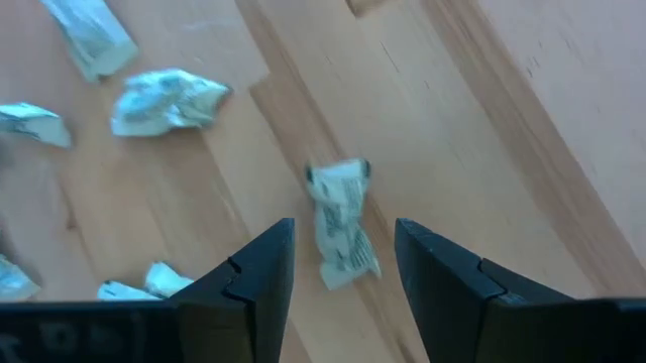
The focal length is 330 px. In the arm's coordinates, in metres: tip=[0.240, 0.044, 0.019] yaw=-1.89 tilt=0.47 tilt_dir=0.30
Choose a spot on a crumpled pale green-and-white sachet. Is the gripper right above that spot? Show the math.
Crumpled pale green-and-white sachet: at (341, 235)
Spot straight below the gripper: (363, 227)
Error right in the image ≈ -0.008 m
Error up in the image ≈ -0.004 m
Image right, in the arm's axes = (cos(yaw), sin(yaw)) = (cos(-1.89), sin(-1.89)) = (-0.314, -0.949)
Image up, in the arm's axes = (-sin(yaw), cos(yaw)) = (0.949, -0.314)
Move = error right × image right + error up × image up = -0.008 × (-0.314, -0.949) + (-0.004) × (0.949, -0.314) = (-0.001, 0.009) m
New position = tip + move = (0.240, 0.044) + (-0.001, 0.009) = (0.239, 0.053) m
Distance to move = √((-0.001)² + 0.009²) = 0.009 m
Lined up (within 0.02 m)? 0.009 < 0.02, so yes
